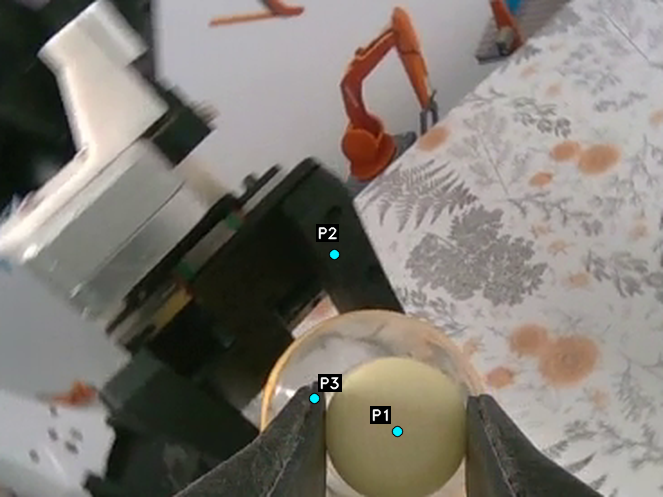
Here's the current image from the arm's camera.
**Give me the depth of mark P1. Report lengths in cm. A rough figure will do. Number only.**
14

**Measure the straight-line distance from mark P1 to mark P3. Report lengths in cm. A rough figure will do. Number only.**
2

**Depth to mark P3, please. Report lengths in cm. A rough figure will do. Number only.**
14

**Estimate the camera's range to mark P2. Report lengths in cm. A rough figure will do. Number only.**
24

